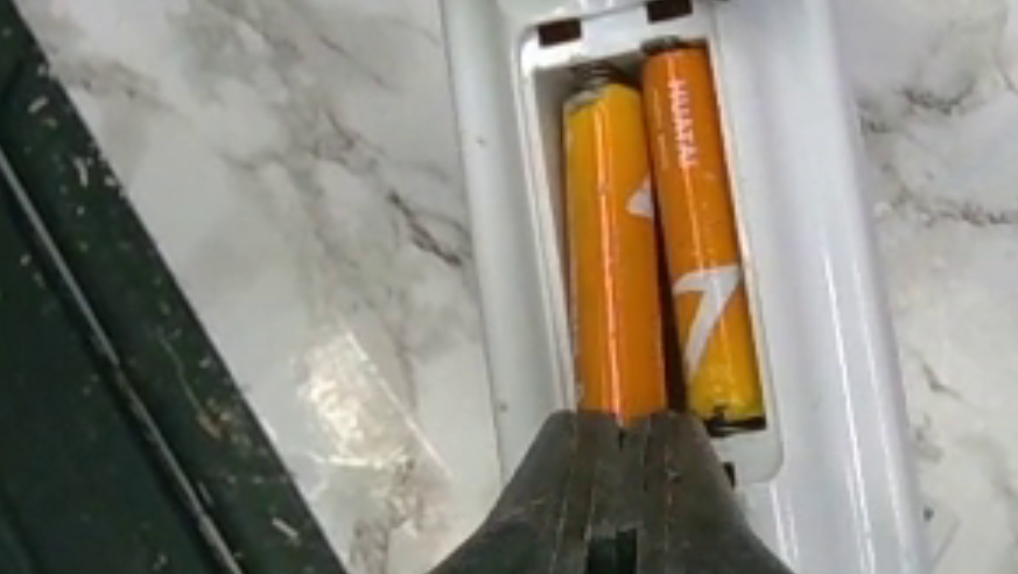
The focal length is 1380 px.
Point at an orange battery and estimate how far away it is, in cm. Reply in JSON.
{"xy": [683, 92], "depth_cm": 15.8}
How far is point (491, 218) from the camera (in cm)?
16.5
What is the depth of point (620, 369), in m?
0.152
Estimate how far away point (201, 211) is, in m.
0.402
